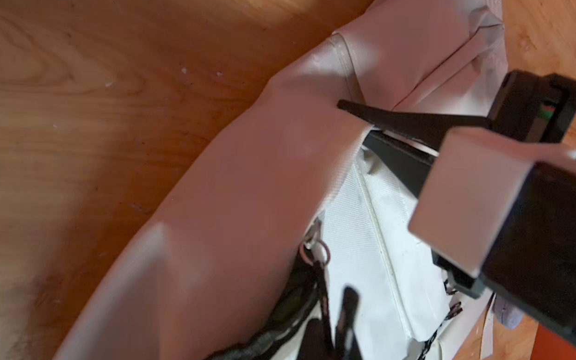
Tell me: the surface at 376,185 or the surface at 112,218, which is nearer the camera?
the surface at 112,218

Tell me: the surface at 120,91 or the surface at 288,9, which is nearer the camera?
the surface at 120,91

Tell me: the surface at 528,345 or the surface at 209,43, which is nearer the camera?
the surface at 209,43

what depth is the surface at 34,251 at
6 inches

